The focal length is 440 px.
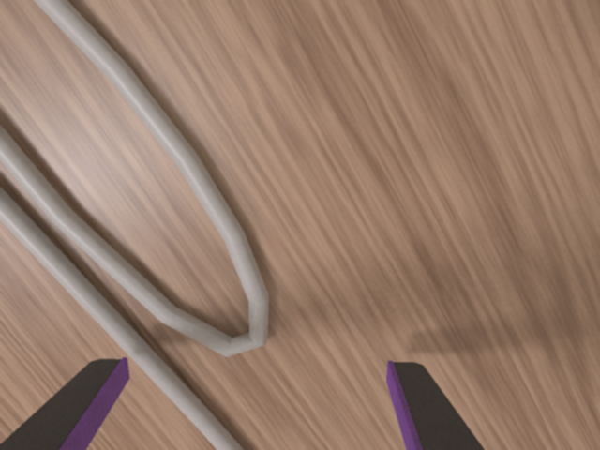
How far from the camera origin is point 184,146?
9.5 cm

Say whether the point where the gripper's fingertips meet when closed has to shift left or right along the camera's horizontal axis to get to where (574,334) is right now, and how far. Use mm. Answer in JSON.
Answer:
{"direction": "right", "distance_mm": 77}

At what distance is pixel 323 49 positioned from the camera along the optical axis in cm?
9.2

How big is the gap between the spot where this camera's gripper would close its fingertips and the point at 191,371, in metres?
0.03

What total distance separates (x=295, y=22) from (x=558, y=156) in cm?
6.4

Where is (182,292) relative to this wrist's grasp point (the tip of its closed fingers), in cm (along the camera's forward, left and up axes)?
(0.8, 2.0, 1.6)

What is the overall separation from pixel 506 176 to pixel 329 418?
0.08 m

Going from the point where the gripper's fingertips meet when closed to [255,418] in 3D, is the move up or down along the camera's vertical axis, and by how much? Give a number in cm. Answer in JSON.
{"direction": "down", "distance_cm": 1.9}

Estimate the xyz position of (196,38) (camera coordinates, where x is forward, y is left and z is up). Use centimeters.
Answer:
(9.3, 2.2, 4.0)

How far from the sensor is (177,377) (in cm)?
11.5

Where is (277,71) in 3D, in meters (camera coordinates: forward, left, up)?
(0.094, 0.005, 0.033)

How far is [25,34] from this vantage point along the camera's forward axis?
0.310 ft

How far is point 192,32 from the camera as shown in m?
0.09

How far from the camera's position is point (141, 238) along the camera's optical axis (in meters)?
0.11

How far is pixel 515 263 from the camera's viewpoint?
0.339 ft

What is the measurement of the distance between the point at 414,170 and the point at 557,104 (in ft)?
0.11

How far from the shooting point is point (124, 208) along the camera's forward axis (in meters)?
0.10

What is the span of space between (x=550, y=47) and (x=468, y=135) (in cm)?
2.3

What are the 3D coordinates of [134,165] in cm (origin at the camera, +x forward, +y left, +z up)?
(10.1, 3.8, 1.4)

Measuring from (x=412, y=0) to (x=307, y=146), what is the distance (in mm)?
36

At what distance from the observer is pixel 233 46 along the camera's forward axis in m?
0.09

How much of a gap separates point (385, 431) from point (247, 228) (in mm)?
68

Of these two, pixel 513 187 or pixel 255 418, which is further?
pixel 255 418

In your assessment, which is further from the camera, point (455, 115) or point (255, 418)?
point (255, 418)
